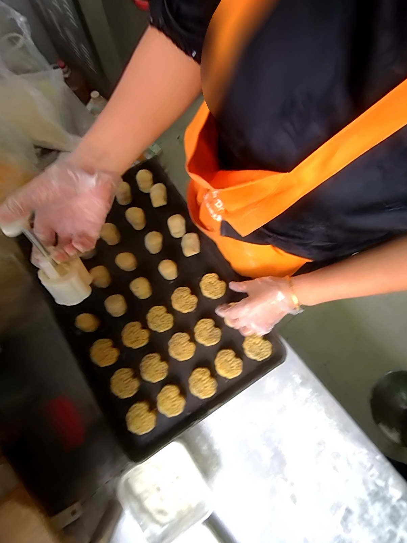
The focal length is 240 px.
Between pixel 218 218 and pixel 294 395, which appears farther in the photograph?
pixel 294 395

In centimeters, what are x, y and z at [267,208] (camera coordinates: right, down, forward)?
(7.4, -7.2, 27.1)

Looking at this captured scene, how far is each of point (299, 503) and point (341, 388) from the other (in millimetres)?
1027

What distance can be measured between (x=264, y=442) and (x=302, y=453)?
0.280 feet

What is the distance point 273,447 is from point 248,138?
0.64 metres

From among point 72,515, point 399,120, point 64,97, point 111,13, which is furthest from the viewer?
point 111,13

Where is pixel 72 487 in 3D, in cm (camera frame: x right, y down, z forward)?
(-28.8, 47.4, 51.8)

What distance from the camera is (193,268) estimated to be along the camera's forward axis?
596 millimetres

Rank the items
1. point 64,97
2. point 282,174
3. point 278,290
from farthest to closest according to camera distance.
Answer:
point 64,97, point 278,290, point 282,174

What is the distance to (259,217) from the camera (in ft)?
0.95

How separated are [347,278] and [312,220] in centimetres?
18.1

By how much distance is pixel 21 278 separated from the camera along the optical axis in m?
0.55

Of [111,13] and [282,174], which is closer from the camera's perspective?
[282,174]

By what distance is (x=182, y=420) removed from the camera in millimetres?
501

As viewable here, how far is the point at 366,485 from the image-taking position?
527 mm

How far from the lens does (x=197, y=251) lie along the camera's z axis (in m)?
0.57

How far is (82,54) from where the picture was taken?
4.302 feet

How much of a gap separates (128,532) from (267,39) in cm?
85.8

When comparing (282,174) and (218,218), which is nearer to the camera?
(282,174)

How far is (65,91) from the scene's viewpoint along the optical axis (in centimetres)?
71.6

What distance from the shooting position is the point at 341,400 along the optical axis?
1.32 metres

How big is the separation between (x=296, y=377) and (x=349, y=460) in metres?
0.21

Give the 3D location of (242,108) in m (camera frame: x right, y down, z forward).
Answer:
(0.038, -0.157, 0.226)
